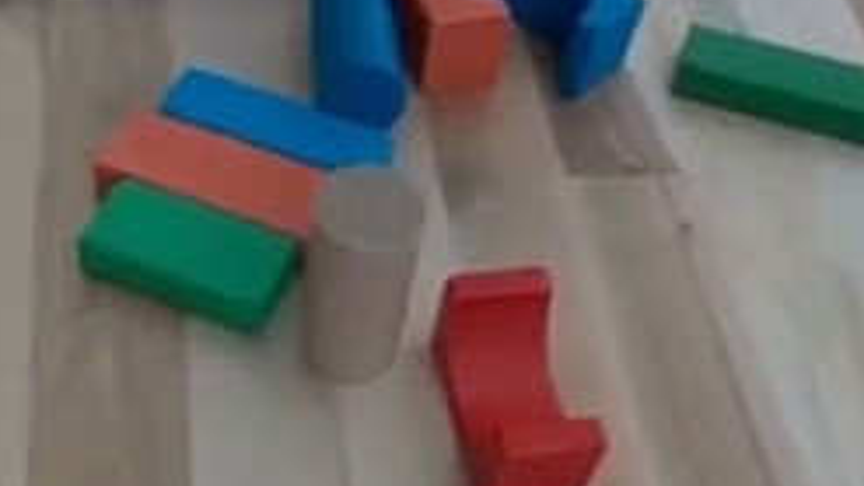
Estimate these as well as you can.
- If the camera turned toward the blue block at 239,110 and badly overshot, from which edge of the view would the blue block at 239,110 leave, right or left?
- Right.
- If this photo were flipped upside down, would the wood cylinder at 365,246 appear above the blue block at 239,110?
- Yes.
